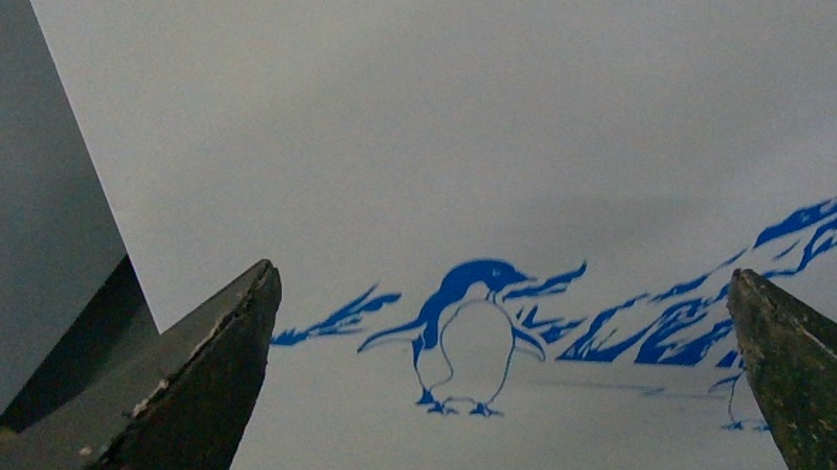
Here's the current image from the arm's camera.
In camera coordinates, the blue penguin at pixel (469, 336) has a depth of 30.7 cm.
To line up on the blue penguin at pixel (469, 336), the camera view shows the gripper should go down.
